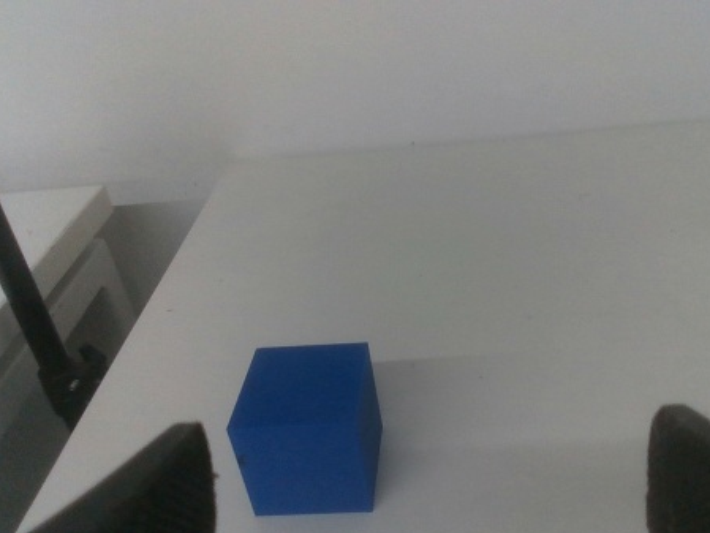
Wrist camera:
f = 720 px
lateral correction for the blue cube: left
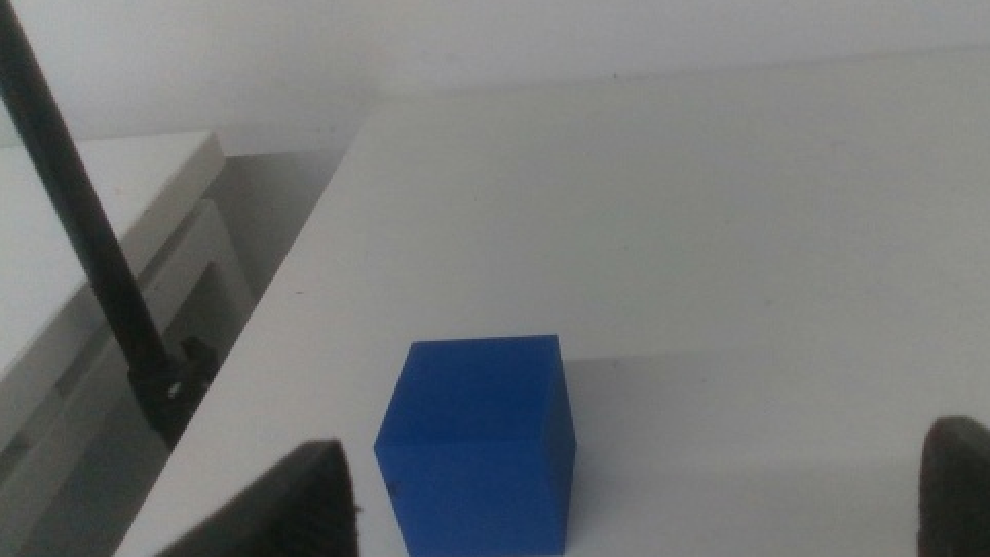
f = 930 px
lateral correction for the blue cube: left
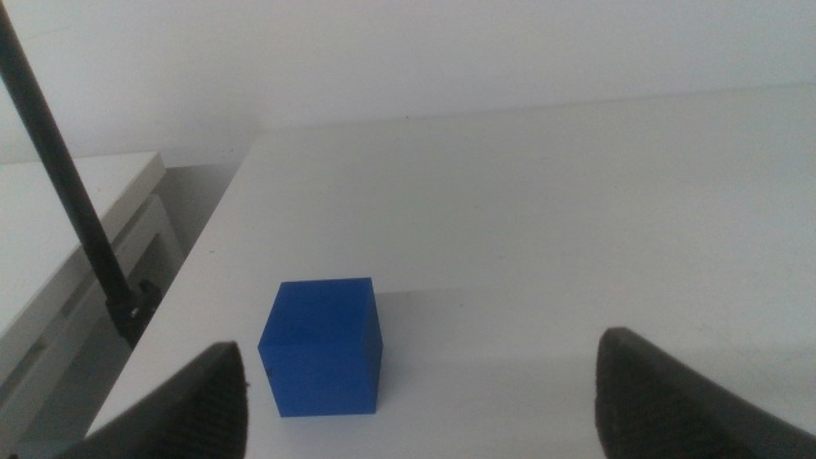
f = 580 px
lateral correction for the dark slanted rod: left
